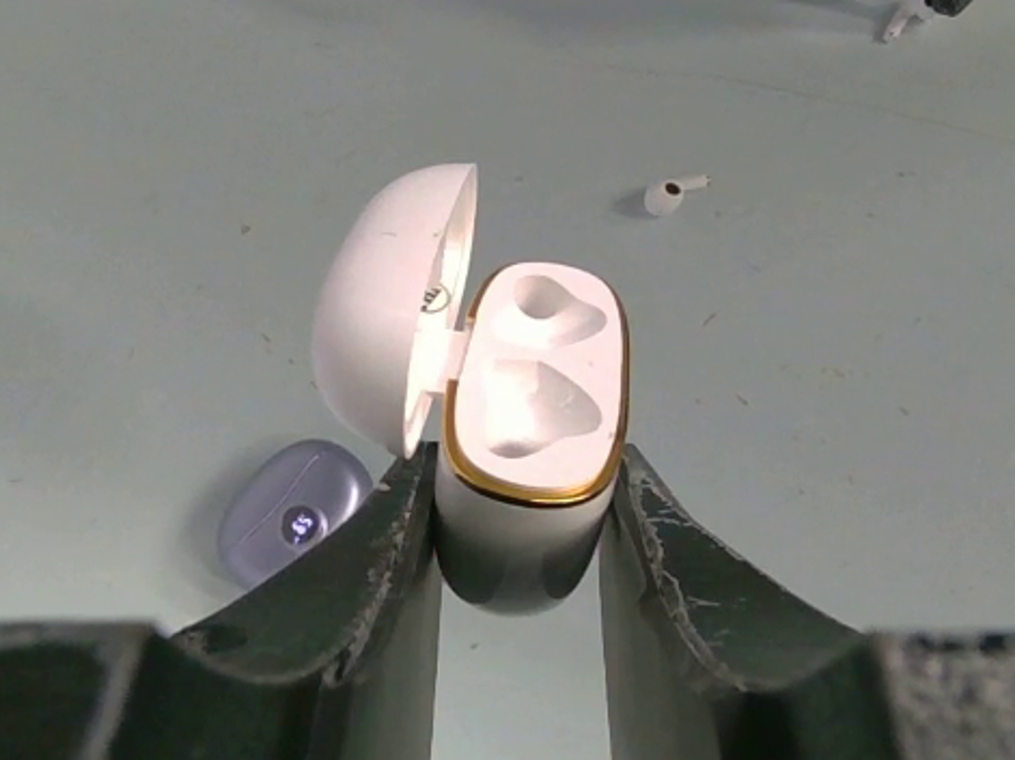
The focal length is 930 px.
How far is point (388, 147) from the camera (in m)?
0.433
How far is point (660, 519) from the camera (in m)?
0.109
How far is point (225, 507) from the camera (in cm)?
37.7
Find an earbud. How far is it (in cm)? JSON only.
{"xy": [671, 190], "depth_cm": 40.2}
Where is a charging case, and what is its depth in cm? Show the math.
Position in the image: (518, 369)
Edge pixels: (371, 201), (595, 533)
Size in pixels = sqrt((595 - 371)**2 + (533 - 201)**2) = 400 px
Actual size ~ 4.9 cm
Distance = focal length * actual size / size in pixels = 930 * 4.9 / 400 = 11.4 cm
